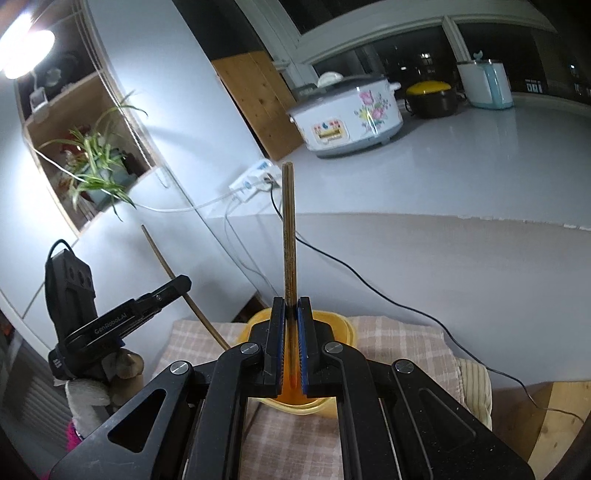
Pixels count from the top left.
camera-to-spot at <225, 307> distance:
0.691 m
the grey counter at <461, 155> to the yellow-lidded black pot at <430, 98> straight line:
0.299 m
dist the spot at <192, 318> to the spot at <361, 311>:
0.479 m
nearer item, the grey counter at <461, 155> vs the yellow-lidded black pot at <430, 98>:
the grey counter
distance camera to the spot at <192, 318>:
0.610 m
